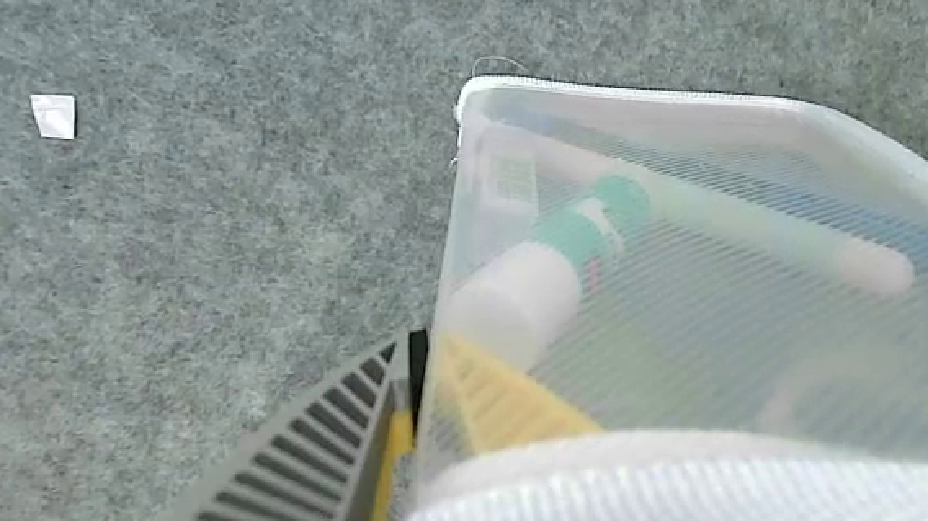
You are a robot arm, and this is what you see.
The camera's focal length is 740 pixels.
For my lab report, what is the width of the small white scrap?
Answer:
Close to 1.3 centimeters.
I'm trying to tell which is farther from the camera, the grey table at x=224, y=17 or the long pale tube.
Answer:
The grey table is deeper.
